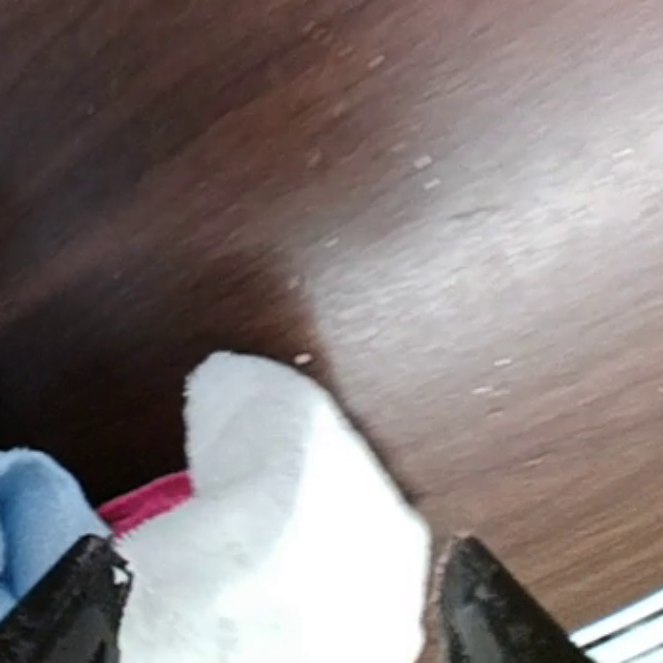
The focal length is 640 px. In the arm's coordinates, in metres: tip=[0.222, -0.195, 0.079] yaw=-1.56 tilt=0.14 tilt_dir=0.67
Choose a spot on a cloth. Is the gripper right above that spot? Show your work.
Cloth: pixel (294, 562)
Spot straight below the gripper: (291, 440)
Gap right in the picture: about 0.003 m
Gap up in the picture: about -0.015 m
Picture right, in the arm's axes = (cos(yaw), sin(yaw)) = (cos(-1.56), sin(-1.56)) = (0.011, -1.000)
Picture up, in the arm's axes = (-sin(yaw), cos(yaw)) = (1.000, 0.011)
Move = gap right * picture right + gap up * picture up = 0.003 * (0.011, -1.000) + (-0.015) * (1.000, 0.011) = (-0.015, -0.003) m
Goal = tip + move = (0.222, -0.195) + (-0.015, -0.003) = (0.207, -0.198) m
Length of the move = sqrt((-0.015)^2 + (-0.003)^2) = 0.015 m
Lined up (within 0.02 m)? 0.015 < 0.02, so yes
